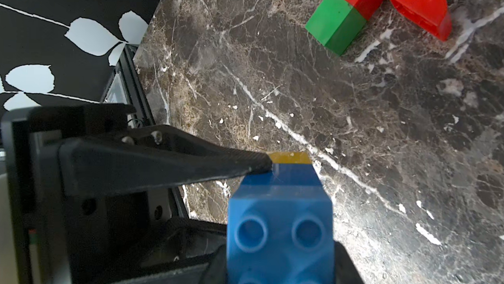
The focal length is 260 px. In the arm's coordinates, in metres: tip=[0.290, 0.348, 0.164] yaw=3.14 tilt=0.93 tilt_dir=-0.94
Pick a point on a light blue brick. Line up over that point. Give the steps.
Light blue brick: pixel (280, 271)
Going straight down, the gripper lands at: (277, 256)
Gap right in the image ≈ 0.012 m
Gap up in the image ≈ 0.001 m
Image right, in the arm's axes = (cos(yaw), sin(yaw)) = (cos(3.14), sin(3.14)) = (-1.000, 0.002)
Image up, in the arm's axes = (-sin(yaw), cos(yaw)) = (-0.002, -1.000)
Move = gap right × image right + gap up × image up = 0.012 × (-1.000, 0.002) + 0.001 × (-0.002, -1.000) = (-0.012, -0.001) m
Target = tip + move = (0.290, 0.348) + (-0.012, -0.001) = (0.278, 0.347) m
Length of the move = √((-0.012)² + (-0.001)²) = 0.012 m
Lined up before moving (within 0.02 m)? 0.012 < 0.02, so yes
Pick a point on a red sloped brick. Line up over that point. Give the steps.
Red sloped brick: pixel (418, 2)
Going straight down, the gripper lands at: (277, 256)
Gap right in the image ≈ 0.039 m
Gap up in the image ≈ 0.139 m
Image right, in the arm's axes = (cos(yaw), sin(yaw)) = (cos(3.14), sin(3.14)) = (-1.000, 0.002)
Image up, in the arm's axes = (-sin(yaw), cos(yaw)) = (-0.002, -1.000)
Move = gap right × image right + gap up × image up = 0.039 × (-1.000, 0.002) + 0.139 × (-0.002, -1.000) = (-0.039, -0.139) m
Target = tip + move = (0.290, 0.348) + (-0.039, -0.139) = (0.251, 0.209) m
Length of the move = √((-0.039)² + (-0.139)²) = 0.144 m
Lined up before moving (within 0.02 m)? 0.144 ≥ 0.02, so no
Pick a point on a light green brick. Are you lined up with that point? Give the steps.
Light green brick: pixel (336, 20)
Going straight down, the gripper lands at: (277, 256)
Gap right in the image ≈ -0.024 m, after correcting for the viewing angle (in raw pixels, the point is right of the landing spot)
Gap up in the image ≈ 0.148 m
Image right, in the arm's axes = (cos(yaw), sin(yaw)) = (cos(3.14), sin(3.14)) = (-1.000, 0.002)
Image up, in the arm's axes = (-sin(yaw), cos(yaw)) = (-0.002, -1.000)
Move = gap right × image right + gap up × image up = -0.024 × (-1.000, 0.002) + 0.148 × (-0.002, -1.000) = (0.024, -0.148) m
Target = tip + move = (0.290, 0.348) + (0.024, -0.148) = (0.314, 0.200) m
Length of the move = √(0.024² + (-0.148)²) = 0.150 m
Lined up (within 0.02 m)? 0.150 ≥ 0.02, so no
